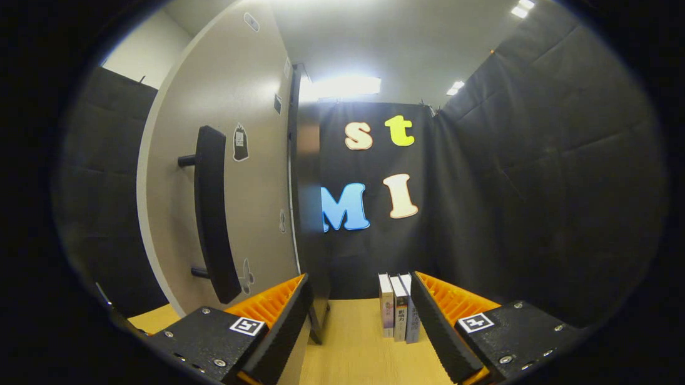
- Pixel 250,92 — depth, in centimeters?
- 23.1 cm.
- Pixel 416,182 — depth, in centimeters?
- 112.2 cm.
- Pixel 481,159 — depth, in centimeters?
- 74.1 cm.
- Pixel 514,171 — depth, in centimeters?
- 52.1 cm.
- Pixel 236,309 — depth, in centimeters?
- 8.5 cm.
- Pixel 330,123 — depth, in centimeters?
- 126.8 cm.
